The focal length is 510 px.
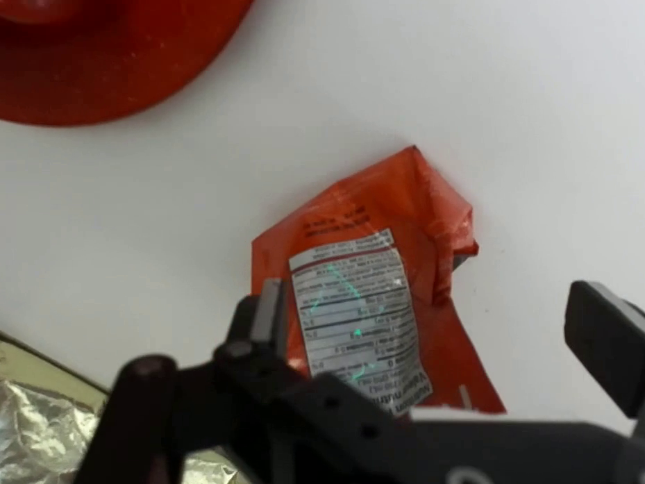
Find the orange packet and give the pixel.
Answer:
(362,299)

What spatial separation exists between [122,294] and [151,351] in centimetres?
5.7

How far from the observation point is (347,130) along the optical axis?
237mm

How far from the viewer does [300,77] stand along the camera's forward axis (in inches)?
8.91

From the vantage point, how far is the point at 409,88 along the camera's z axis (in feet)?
0.721

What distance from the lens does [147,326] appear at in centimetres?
35.5

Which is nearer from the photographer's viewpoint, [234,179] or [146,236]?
[234,179]

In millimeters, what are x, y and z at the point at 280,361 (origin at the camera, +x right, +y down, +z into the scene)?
(-9, 27, 113)

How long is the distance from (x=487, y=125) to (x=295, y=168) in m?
0.093

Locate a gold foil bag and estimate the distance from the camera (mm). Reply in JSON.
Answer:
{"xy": [15, 437], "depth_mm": 368}

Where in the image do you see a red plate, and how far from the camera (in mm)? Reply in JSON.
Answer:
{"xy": [64, 98], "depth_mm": 242}

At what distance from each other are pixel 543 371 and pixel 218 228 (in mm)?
212

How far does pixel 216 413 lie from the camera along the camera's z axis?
0.113 meters

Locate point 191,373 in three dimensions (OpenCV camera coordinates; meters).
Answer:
(-0.029, 0.030, 0.114)

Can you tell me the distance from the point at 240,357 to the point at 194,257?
0.665ft

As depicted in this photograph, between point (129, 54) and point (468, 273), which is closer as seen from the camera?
point (129, 54)

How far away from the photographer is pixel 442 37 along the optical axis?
8.07 inches

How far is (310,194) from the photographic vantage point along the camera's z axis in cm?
26.3

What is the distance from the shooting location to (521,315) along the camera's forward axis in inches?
11.19

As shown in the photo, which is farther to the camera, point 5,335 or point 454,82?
point 5,335
